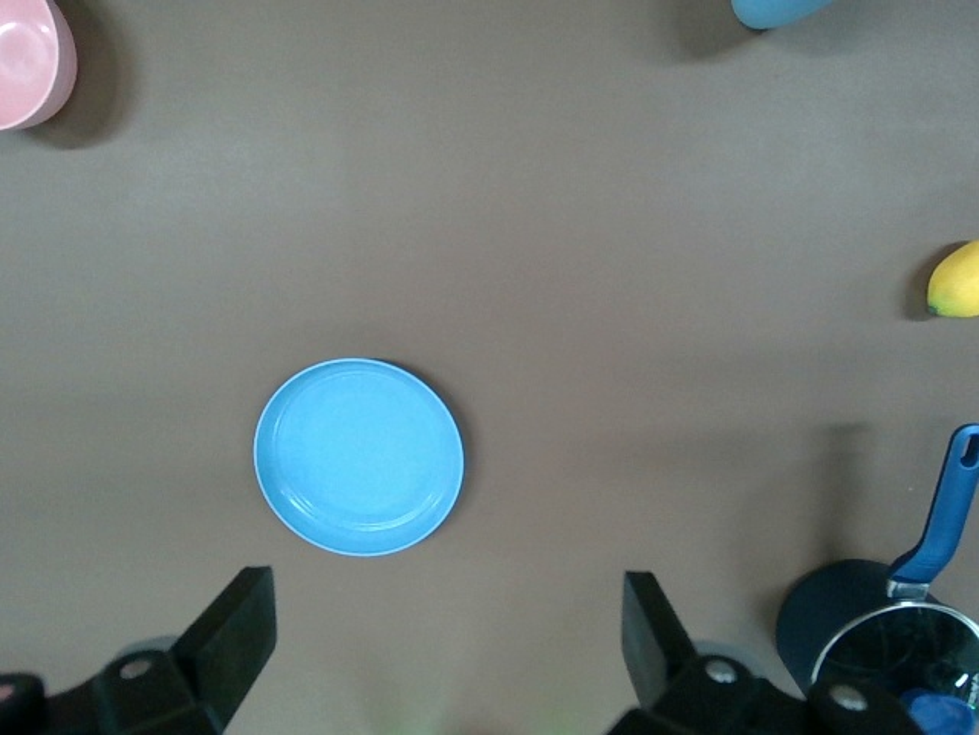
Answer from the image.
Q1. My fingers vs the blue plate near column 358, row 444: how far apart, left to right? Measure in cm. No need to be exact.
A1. left 12 cm

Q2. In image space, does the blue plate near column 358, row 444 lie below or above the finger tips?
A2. above

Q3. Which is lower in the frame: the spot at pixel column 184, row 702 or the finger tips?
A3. the spot at pixel column 184, row 702

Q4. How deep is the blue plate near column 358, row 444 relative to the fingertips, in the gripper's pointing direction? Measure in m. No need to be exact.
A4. approx. 0.41 m

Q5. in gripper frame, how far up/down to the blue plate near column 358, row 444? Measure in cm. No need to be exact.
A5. down 6 cm

